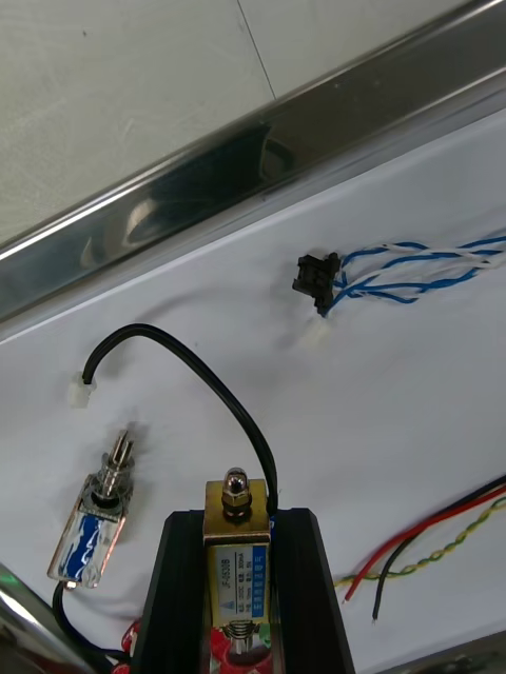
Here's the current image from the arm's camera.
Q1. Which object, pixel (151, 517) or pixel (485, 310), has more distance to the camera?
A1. pixel (151, 517)

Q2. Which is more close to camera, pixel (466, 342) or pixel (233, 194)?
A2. pixel (233, 194)

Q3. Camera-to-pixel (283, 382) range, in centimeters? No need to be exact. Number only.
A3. 12

